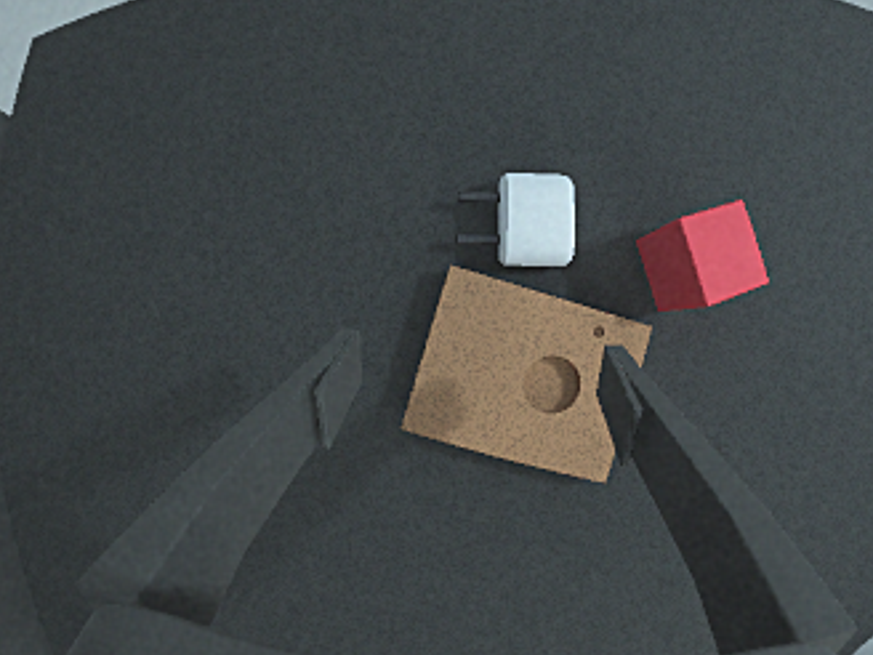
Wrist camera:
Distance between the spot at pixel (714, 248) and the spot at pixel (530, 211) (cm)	7.7
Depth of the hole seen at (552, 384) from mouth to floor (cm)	0.8
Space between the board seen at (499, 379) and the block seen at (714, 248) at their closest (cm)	1.2
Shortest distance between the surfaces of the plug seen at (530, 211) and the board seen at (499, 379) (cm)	0.7
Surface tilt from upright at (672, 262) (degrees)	0
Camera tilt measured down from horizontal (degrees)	87
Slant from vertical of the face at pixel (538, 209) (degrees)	90
